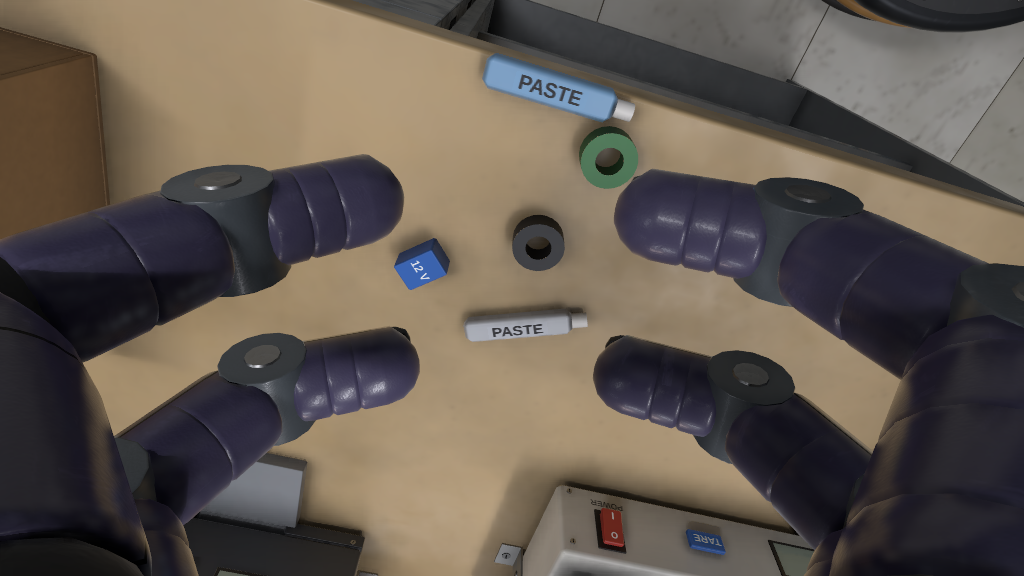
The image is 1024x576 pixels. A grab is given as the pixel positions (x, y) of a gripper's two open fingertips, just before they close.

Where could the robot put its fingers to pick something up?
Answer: [[406, 231], [441, 285]]

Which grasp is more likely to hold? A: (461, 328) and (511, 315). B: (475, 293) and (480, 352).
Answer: B

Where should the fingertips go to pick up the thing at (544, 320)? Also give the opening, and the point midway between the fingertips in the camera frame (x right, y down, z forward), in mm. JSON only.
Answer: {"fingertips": [[521, 296], [527, 341]], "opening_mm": 37, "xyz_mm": [8, 22, 390]}

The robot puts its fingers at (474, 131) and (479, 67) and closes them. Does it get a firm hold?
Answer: No

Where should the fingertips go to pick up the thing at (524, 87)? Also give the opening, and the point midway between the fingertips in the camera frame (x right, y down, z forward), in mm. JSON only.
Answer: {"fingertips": [[547, 125], [571, 50]], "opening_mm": 41, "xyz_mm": [26, -108, 312]}

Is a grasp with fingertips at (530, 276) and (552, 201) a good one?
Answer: Yes

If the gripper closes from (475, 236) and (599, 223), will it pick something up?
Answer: Yes

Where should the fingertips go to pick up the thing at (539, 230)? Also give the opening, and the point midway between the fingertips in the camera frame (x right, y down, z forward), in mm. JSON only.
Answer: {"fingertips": [[495, 241], [580, 238]], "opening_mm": 53, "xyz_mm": [16, -30, 358]}

